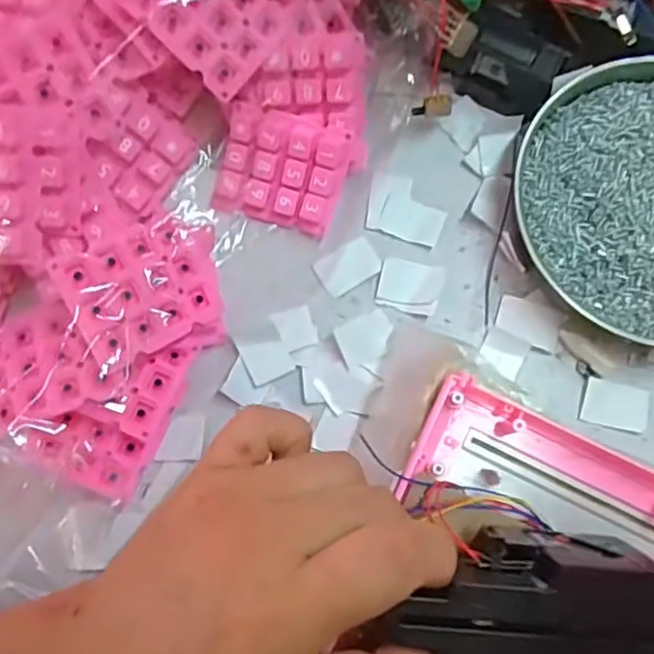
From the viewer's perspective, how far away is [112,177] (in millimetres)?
278

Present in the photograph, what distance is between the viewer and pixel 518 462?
0.853ft

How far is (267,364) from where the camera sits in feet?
0.958

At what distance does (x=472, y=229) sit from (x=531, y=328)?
5.5 cm

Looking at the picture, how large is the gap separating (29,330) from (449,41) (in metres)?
0.213

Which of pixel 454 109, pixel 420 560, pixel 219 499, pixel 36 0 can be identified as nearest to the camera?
pixel 420 560

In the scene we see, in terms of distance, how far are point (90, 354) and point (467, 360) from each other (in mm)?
157

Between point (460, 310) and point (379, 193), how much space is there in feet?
0.224

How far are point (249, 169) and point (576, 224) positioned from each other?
0.508ft

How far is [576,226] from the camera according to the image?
30.0 centimetres

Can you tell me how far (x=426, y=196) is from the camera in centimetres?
31.2

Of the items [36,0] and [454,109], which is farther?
[454,109]

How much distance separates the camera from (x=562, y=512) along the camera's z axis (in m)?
0.257

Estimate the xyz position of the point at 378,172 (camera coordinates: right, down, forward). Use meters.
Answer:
(0.025, -0.075, 0.314)

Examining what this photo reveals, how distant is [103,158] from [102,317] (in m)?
0.069

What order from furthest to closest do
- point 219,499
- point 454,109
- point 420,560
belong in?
point 454,109 → point 219,499 → point 420,560

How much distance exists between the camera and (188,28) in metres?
0.267

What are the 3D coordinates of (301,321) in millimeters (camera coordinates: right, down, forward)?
(-12, -2, 299)

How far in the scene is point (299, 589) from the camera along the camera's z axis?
0.175m

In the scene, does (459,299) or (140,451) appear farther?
(459,299)

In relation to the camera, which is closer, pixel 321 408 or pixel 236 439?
pixel 236 439

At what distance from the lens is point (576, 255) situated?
29.9 centimetres

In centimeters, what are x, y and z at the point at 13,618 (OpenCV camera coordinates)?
(-10.4, 9.7, 21.3)
